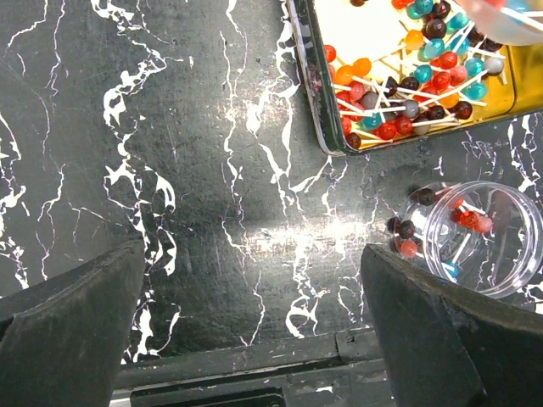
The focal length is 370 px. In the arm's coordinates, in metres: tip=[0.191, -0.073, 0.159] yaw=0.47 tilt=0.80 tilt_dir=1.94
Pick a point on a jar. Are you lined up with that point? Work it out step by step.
Jar: at (467, 226)
Where the gripper would land if lowered vertically: (234, 214)
Gap right in the image: about 0.198 m
Gap up in the image: about -0.012 m
Image right, in the arm's axes = (cos(yaw), sin(yaw)) = (cos(0.47), sin(0.47)) = (0.892, 0.453)
Image up, in the arm's axes = (-sin(yaw), cos(yaw)) = (-0.453, 0.892)
Move = gap right * image right + gap up * image up = 0.198 * (0.892, 0.453) + (-0.012) * (-0.453, 0.892) = (0.182, 0.079) m
Goal = tip + move = (0.191, -0.073) + (0.182, 0.079) = (0.373, 0.006) m
Length of the move = sqrt(0.182^2 + 0.079^2) = 0.198 m
Lined up (within 0.02 m)? 0.198 >= 0.02, so no
